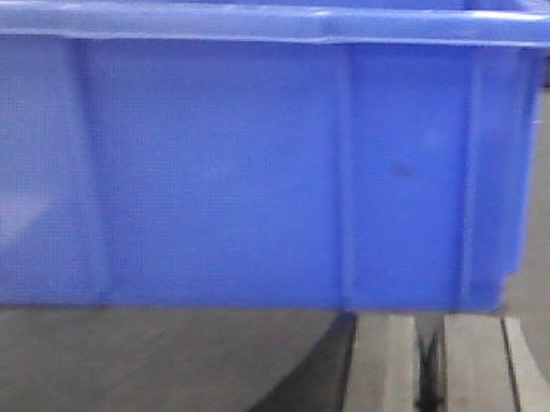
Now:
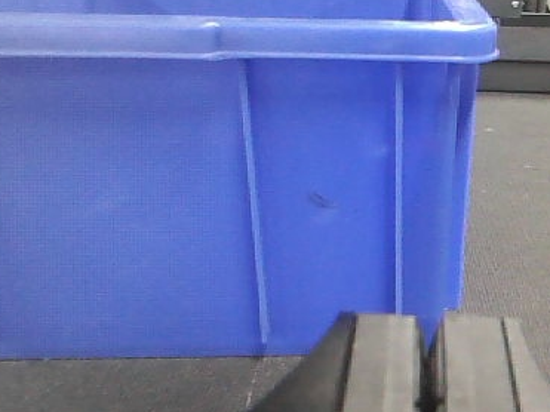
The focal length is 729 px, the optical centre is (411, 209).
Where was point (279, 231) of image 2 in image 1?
[363, 197]
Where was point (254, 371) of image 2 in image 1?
hidden
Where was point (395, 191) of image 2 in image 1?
[465, 163]
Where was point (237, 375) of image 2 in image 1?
[323, 323]
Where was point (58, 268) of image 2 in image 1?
[174, 226]
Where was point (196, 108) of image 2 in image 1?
[298, 88]
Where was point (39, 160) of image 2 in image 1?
[164, 131]
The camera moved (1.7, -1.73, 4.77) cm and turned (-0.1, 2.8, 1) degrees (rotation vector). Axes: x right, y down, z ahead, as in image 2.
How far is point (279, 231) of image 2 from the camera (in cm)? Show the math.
Same point in image 1: (363, 197)
Lens distortion: small
Without the rotation = (363, 197) rotated by (0.1, -2.8, -1) degrees = (327, 197)
Disparity in x = 327 - 279 = 48 px
Pixels from centre = 327 - 411 = -84 px
Depth = (focal length × move right - pixels from centre × move ahead) / disparity = (729 × 1.7 - (-84) × 4.77) / 48 = (1239.3 - (-400.68)) / 48 = 1639.98 / 48 = 34.2 cm
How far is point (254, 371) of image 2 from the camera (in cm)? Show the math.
Same point in image 1: hidden, so can't triangulate
Estimated depth ≈ 36.3 cm
